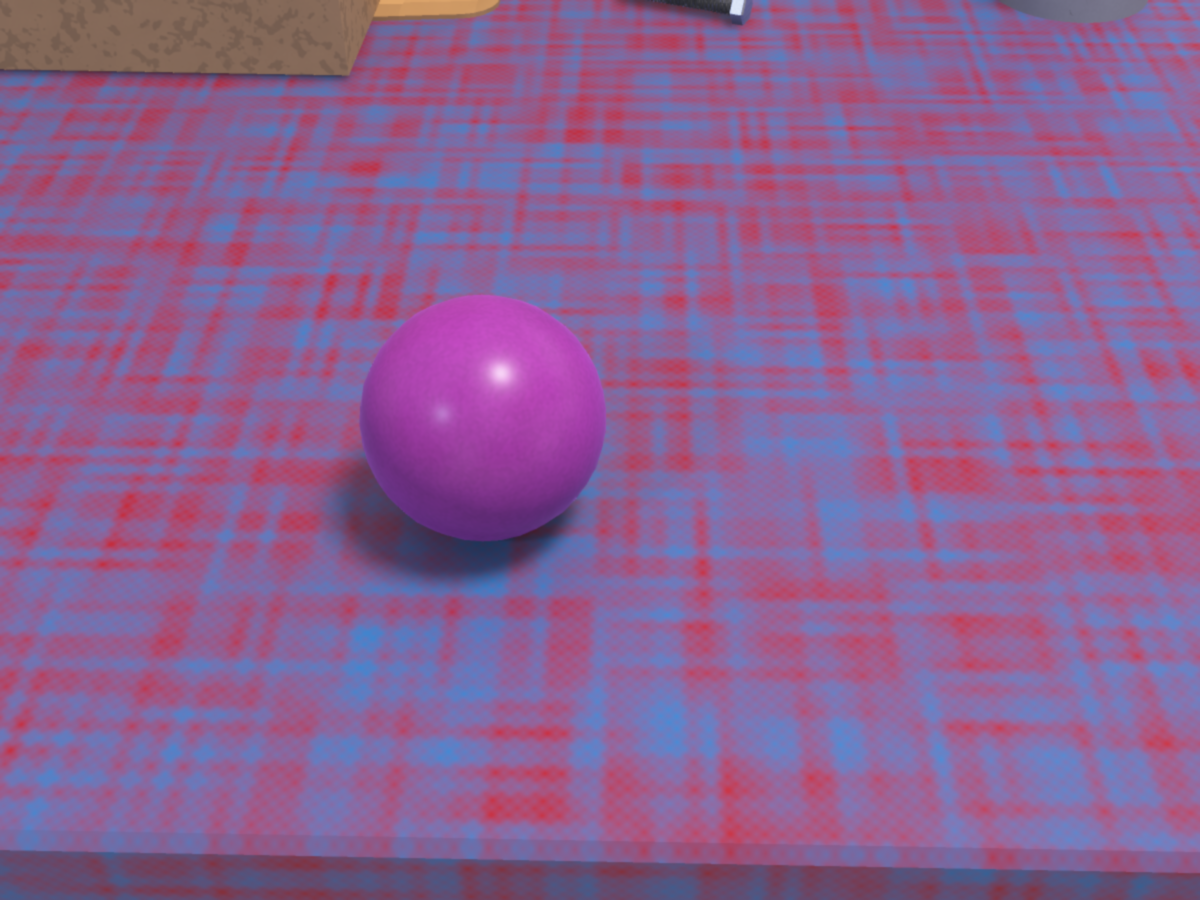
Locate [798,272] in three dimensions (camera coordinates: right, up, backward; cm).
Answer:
(4.2, 3.7, -29.6)

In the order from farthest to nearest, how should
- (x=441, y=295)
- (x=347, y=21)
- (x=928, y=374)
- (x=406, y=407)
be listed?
(x=347, y=21)
(x=441, y=295)
(x=928, y=374)
(x=406, y=407)

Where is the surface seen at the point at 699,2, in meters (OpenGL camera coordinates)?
(0.027, 0.123, -0.389)

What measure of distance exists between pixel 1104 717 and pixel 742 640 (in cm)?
5.4

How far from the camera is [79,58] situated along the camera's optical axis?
36.5 centimetres

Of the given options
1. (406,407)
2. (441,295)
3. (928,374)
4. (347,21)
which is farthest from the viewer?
(347,21)

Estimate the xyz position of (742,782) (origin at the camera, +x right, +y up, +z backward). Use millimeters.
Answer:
(20, -47, -199)

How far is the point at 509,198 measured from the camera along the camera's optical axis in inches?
12.58

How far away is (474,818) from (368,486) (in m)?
0.07

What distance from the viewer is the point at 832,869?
19.2 cm

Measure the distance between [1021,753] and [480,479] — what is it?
0.09 m

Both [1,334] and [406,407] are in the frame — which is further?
[1,334]

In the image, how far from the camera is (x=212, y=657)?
0.22 m

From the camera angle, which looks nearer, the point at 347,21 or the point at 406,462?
the point at 406,462

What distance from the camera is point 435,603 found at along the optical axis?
0.23 meters

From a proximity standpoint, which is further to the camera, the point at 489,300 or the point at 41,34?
the point at 41,34

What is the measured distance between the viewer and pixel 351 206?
31.8 cm

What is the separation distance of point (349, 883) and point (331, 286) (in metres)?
0.14

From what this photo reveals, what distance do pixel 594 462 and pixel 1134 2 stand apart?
0.25 meters

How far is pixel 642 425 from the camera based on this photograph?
25.9cm

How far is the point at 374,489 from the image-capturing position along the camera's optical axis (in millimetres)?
246

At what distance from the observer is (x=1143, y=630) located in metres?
0.22

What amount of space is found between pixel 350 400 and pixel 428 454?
5.8 centimetres
